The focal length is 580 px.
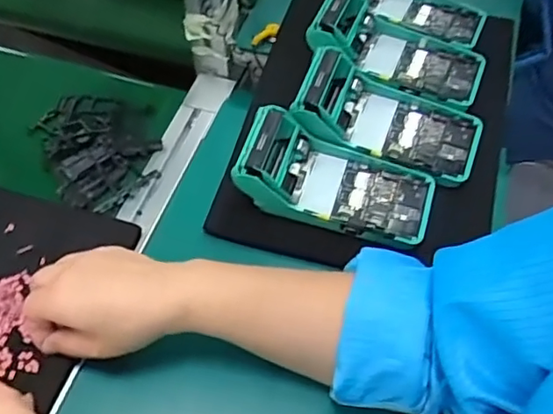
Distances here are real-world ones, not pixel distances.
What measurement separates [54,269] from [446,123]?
35.9 cm

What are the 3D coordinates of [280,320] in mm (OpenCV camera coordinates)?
(3, 80, 408)

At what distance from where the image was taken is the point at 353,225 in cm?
49.6

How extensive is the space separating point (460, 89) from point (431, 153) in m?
0.074

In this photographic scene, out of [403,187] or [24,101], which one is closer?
[403,187]

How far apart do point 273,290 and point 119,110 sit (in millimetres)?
281

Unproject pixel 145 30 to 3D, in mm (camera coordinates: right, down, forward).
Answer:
(-156, -210, 679)

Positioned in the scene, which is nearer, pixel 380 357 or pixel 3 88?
pixel 380 357

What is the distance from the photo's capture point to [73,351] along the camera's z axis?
1.407 ft

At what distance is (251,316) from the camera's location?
40.8 centimetres

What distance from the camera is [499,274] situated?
33.5 centimetres

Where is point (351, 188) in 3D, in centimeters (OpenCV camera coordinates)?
(6.7, -1.7, 51.4)

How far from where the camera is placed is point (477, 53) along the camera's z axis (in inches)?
21.67

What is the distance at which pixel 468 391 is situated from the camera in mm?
358

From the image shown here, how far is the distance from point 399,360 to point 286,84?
34.5 centimetres

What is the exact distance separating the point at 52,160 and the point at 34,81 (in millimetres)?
388

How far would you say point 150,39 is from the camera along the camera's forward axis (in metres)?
0.681

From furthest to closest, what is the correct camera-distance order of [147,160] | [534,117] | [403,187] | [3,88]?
[3,88] > [534,117] > [147,160] > [403,187]

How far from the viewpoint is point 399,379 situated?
1.258 feet

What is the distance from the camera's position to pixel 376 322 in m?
0.384

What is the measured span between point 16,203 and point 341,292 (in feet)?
1.031

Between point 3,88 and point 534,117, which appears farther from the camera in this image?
point 3,88

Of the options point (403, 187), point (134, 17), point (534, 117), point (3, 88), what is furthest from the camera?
point (3, 88)
